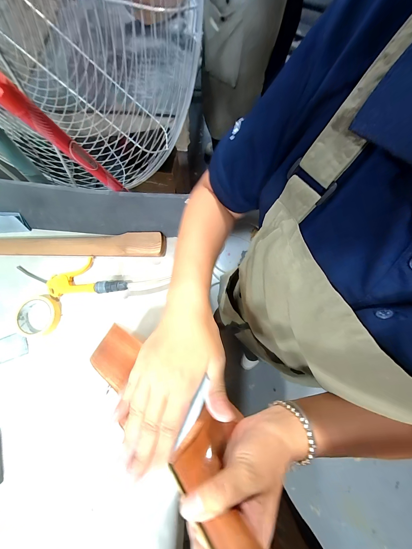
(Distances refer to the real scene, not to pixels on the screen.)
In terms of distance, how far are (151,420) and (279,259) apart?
18.4 cm

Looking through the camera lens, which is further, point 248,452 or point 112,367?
point 112,367

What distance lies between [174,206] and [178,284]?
282mm

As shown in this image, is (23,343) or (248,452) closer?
(248,452)

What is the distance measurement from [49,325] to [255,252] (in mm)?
498

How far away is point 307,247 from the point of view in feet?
0.59

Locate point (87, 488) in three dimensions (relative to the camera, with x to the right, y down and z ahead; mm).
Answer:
(-231, 420, 380)

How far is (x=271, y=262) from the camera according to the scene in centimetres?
21.1

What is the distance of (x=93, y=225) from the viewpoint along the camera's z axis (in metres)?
0.52

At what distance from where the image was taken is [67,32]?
1.226ft

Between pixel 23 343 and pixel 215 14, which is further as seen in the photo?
pixel 215 14

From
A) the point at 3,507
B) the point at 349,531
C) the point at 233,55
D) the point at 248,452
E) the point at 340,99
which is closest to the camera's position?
the point at 340,99

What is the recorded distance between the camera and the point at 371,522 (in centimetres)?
105.9

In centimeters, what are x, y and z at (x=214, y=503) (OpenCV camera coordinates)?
(0.5, 16.4, 14.4)

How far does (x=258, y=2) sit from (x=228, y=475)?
3.384 ft

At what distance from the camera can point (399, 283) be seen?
0.15 m

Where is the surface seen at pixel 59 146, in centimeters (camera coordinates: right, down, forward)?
(-19.4, -16.7, 28.0)

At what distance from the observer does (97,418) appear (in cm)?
43.3

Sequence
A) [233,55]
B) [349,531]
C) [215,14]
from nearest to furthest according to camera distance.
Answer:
[215,14] < [233,55] < [349,531]

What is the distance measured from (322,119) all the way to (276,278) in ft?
0.40

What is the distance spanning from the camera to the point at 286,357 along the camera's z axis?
31.9 centimetres

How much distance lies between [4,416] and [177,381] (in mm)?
515

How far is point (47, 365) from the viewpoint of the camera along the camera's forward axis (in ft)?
1.50
